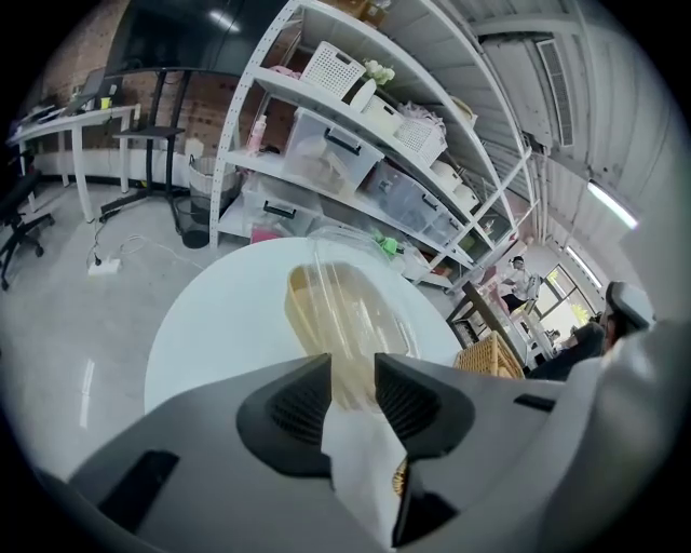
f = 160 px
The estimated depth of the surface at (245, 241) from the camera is 104 cm.
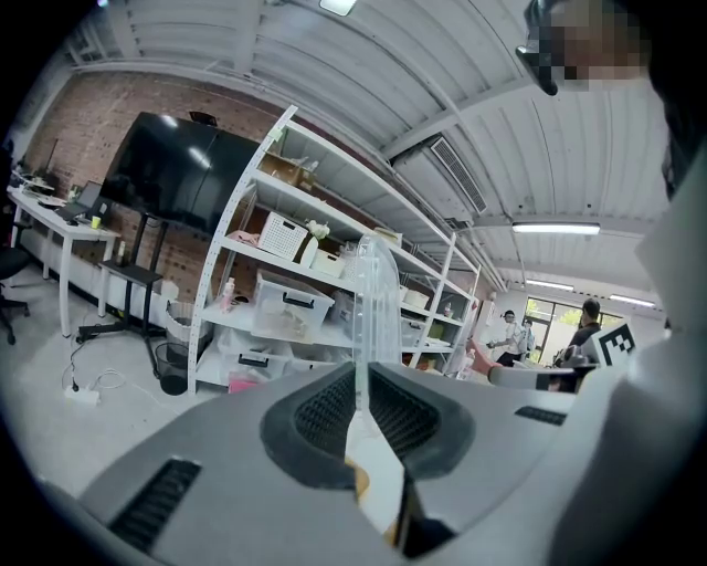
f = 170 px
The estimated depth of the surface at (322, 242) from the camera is 162 cm.
